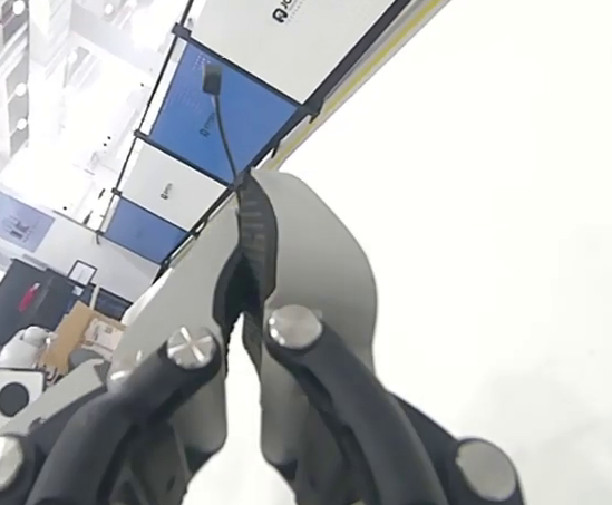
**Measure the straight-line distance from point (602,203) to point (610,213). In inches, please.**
0.3 inches.

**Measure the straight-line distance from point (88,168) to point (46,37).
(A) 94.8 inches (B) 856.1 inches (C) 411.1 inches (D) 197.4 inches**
A

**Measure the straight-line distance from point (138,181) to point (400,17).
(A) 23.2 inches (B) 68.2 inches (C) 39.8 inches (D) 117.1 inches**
D

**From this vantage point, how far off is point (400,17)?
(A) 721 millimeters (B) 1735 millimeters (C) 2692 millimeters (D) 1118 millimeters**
C

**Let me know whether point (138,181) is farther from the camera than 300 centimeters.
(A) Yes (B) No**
A

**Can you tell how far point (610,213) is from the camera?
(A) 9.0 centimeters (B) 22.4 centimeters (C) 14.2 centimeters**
B

